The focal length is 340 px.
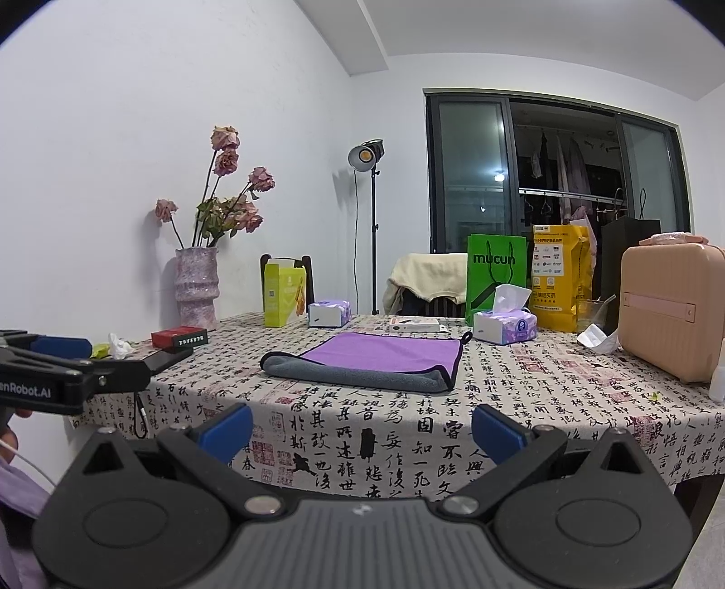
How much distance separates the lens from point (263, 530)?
1.85 inches

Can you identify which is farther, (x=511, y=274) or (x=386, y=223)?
(x=386, y=223)

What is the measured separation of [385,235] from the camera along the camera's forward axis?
2.30m

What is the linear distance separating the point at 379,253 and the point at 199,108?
1.62 metres

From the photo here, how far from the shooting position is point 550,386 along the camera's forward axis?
43.6 cm

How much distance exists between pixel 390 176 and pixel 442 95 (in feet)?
2.72

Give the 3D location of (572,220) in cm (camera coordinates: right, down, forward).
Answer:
(198.4, -100.5, 266.0)

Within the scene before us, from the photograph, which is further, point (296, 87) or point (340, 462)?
point (296, 87)

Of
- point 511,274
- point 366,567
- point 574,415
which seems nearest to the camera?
point 366,567

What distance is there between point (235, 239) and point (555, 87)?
2.56 meters

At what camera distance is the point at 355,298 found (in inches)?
88.54

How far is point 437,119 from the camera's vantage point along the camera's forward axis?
2.18 metres

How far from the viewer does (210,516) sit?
4.8 cm

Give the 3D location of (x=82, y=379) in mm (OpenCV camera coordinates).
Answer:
(-131, 25, 115)

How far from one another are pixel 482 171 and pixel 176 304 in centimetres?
224.1

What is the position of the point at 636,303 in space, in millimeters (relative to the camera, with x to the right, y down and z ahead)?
(547, -45, 511)

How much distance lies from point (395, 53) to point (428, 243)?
5.389 ft

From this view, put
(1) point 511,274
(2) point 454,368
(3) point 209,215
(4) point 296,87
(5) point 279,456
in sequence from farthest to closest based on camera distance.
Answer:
(4) point 296,87, (1) point 511,274, (3) point 209,215, (2) point 454,368, (5) point 279,456

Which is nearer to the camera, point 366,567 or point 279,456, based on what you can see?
point 366,567

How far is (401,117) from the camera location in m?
2.17

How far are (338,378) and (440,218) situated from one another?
211.6 cm

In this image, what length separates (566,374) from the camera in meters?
0.48

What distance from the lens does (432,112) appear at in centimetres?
216.6
